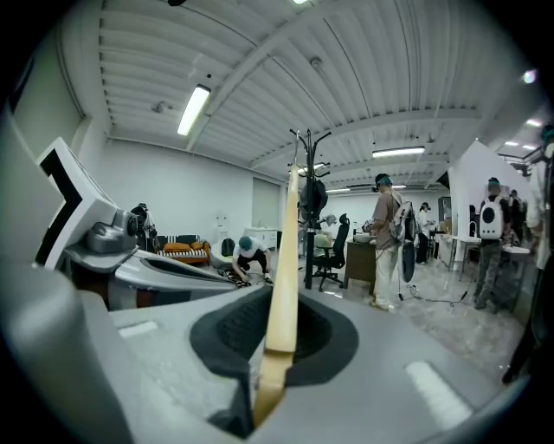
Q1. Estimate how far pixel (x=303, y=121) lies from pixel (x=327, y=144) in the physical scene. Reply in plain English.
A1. My estimate is 3.3 feet.

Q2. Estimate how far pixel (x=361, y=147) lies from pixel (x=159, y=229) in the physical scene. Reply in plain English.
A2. My estimate is 17.4 feet.

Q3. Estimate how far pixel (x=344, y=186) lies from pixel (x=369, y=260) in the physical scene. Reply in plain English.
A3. My estimate is 14.3 feet.

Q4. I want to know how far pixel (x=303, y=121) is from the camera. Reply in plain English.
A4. Maybe 7.0 feet.

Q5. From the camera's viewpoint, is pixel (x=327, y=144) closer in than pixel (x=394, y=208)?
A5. No.

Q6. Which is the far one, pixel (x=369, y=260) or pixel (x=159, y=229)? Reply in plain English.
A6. The farther one is pixel (x=159, y=229).

